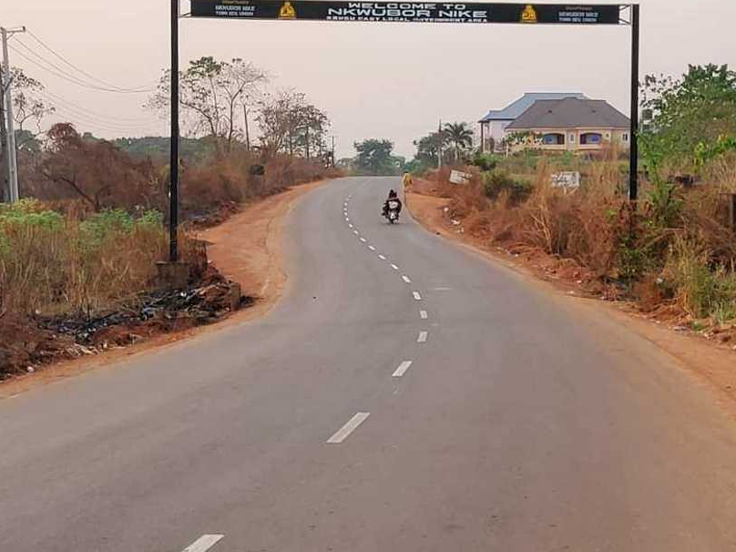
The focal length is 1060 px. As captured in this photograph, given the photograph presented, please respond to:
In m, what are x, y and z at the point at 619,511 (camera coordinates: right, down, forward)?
(1.81, 1.69, 7.55)

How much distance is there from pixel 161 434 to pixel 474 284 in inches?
827

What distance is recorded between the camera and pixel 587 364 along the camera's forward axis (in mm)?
16073

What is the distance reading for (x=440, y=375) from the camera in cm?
1501

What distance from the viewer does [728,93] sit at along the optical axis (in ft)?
183

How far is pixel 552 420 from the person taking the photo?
11.3 metres

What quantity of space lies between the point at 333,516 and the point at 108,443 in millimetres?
3666

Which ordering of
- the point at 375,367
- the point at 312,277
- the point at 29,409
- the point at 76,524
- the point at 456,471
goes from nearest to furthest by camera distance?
1. the point at 76,524
2. the point at 456,471
3. the point at 29,409
4. the point at 375,367
5. the point at 312,277

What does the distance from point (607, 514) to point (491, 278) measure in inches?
1012

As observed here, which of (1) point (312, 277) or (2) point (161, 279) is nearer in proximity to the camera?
(2) point (161, 279)

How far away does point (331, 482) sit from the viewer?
28.0ft

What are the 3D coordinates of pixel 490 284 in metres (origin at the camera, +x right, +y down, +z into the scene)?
(3.61, 0.26, 31.11)

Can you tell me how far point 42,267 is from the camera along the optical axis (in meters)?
23.5

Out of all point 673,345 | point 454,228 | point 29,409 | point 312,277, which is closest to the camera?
point 29,409

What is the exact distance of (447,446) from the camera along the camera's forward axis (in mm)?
9971

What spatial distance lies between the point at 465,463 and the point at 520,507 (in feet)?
5.17

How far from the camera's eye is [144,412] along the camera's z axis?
12226 mm

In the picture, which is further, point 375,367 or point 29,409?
point 375,367

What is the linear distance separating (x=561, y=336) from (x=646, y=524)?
12773 mm

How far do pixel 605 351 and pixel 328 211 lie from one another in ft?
149

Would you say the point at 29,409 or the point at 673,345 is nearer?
the point at 29,409

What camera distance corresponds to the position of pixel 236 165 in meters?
73.0

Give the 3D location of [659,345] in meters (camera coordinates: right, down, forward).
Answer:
(5.21, 1.25, 18.81)
